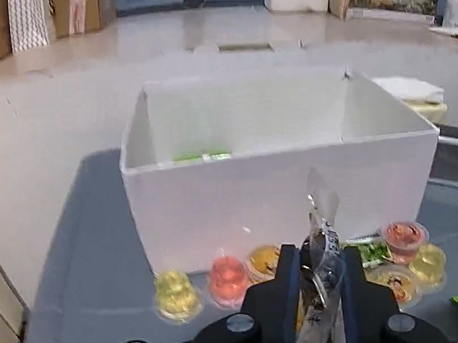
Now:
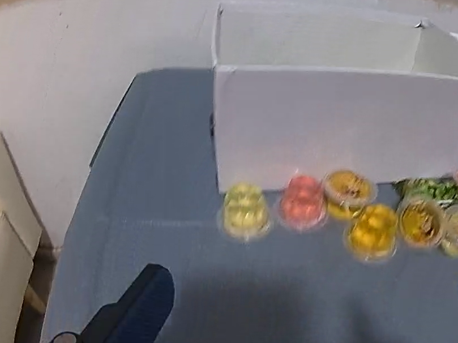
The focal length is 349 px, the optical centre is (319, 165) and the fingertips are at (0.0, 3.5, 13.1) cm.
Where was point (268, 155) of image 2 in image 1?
[193, 240]
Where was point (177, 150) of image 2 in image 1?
[118, 238]
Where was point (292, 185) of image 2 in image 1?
[215, 268]
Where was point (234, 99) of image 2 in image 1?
[148, 199]
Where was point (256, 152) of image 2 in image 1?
[181, 240]
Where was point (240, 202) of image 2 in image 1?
[171, 288]
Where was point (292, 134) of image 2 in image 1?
[206, 220]
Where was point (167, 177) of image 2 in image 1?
[109, 266]
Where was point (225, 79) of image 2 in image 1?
[133, 183]
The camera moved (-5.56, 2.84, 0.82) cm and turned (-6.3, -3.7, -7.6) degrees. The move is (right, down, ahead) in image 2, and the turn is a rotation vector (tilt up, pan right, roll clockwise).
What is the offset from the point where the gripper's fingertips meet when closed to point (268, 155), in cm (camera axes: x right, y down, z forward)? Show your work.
Match in image 1: (193, 240)
Lens distortion: too large to triangulate
Estimated depth ≈ 28.3 cm
Right of the camera = (x − centre x) × depth / focal length = (268 − 319) × 28.3 / 349 = -4.1 cm
Down from the camera = (y − centre y) × depth / focal length = (155 − 165) × 28.3 / 349 = -0.8 cm
From the fingertips = (right, down, depth) − fingertips = (-4.1, -0.8, 28.3) − (0.0, 3.5, 13.1) = (-4.1, -4.3, 15.2) cm
If I closed now, would that point be between the fingertips? no
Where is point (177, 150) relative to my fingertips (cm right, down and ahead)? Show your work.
Match in image 1: (118, 238)
Lens distortion: too large to triangulate
Estimated depth ≈ 33.3 cm
Right of the camera ≈ -14.5 cm
Down from the camera ≈ -1.5 cm
From the fingertips = (right, down, depth) − fingertips = (-14.5, -1.5, 33.3) − (0.0, 3.5, 13.1) = (-14.5, -5.0, 20.2) cm
If I closed now, would that point be between the fingertips? no
